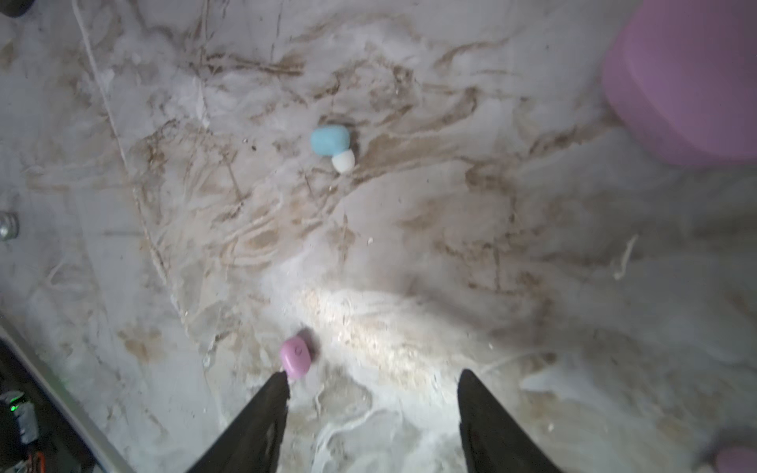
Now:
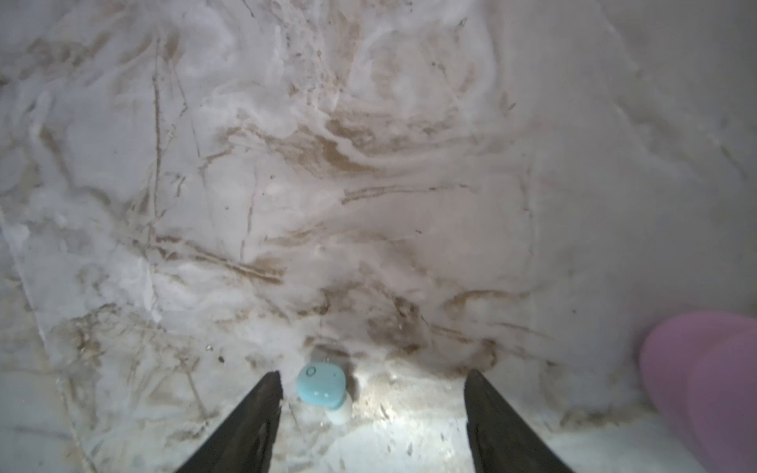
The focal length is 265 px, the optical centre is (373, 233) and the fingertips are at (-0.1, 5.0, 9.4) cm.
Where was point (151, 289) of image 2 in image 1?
[202, 101]
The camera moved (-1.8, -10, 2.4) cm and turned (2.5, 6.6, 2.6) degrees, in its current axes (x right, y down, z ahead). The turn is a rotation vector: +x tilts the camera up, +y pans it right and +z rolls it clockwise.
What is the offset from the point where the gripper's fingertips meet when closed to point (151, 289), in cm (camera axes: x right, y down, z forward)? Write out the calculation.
Match in image 1: (202, 101)
Lens distortion: small, but non-square pixels can throw off triangulation
Depth by eye ≈ 14.6 cm
Right of the camera ≈ -12.3 cm
Down from the camera ≈ 2.9 cm
Offset = (right, down, depth) - fingertips = (-12.3, 2.9, 14.6) - (-0.1, 5.0, 9.4) = (-12.2, -2.1, 5.2) cm
Is that point where the fingertips would close? no
